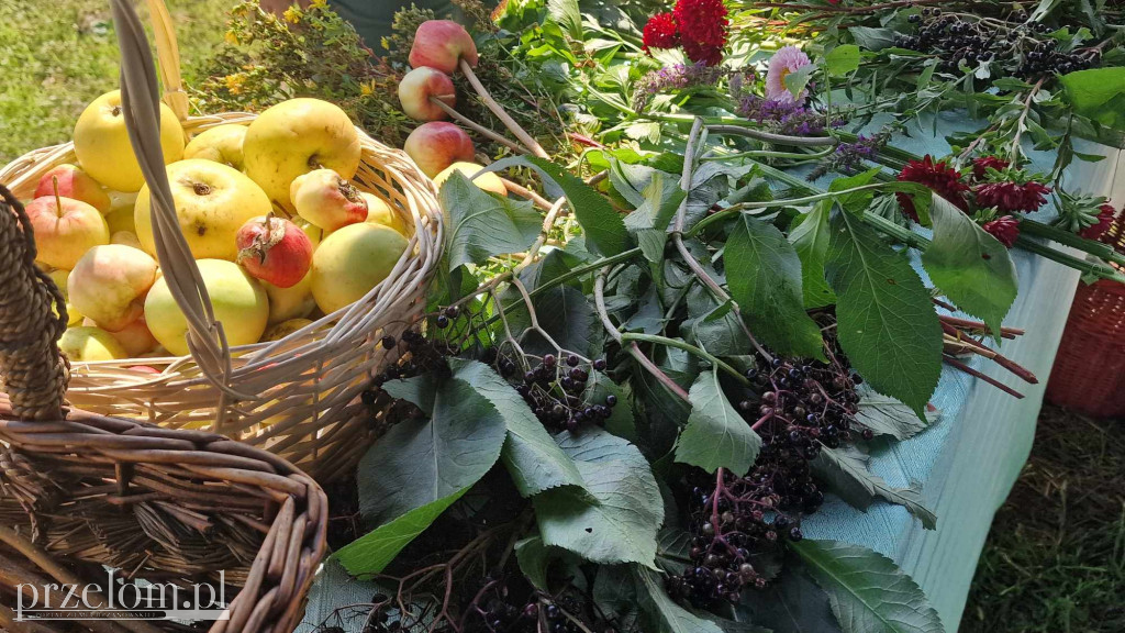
What's the green leaf @ (883, 313)'s width (cm)?
Answer:
5.4
The green leaf @ (883, 313) — real length (cm)?
Answer:
12.0
For a two-finger grasp, how wide is the red apple @ (275, 251) (cm)?
Answer:
4.9
Looking at the picture, what's the actual width of the yellow apple @ (204, 208) (cm)?
Answer:
8.8
how far away is the yellow apple @ (204, 208) from the red apple @ (275, 251)
Give it in cm.
Answer:
6.5
What's the spatial distance between the green leaf @ (883, 313) and the pile of apple @ (225, 220) (cm)?
Answer:
40.8
